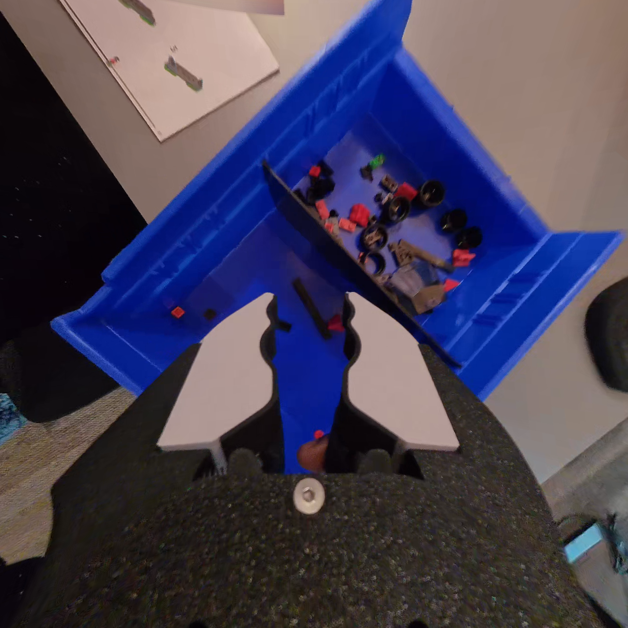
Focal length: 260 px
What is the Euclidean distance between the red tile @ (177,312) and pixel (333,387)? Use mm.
158

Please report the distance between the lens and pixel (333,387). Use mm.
258

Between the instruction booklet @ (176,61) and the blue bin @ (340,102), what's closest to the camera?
blue bin

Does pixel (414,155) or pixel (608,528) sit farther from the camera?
pixel (608,528)

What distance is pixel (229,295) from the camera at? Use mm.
240

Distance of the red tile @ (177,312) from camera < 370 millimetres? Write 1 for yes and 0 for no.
1

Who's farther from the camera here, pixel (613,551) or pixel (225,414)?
pixel (613,551)

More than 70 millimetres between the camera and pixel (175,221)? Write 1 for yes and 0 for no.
1

